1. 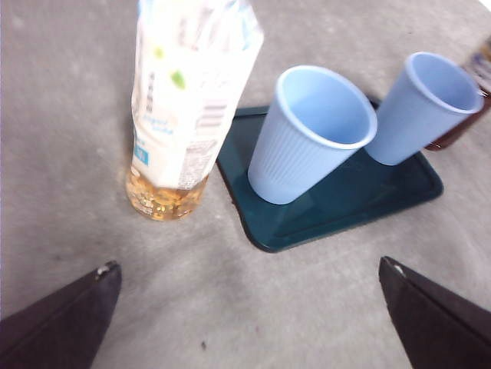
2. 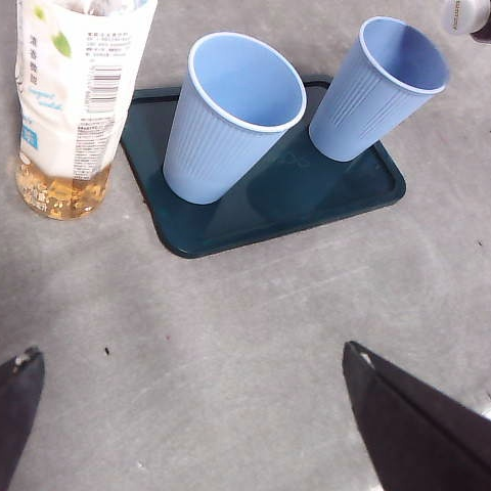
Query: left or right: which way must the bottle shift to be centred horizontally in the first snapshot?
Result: right
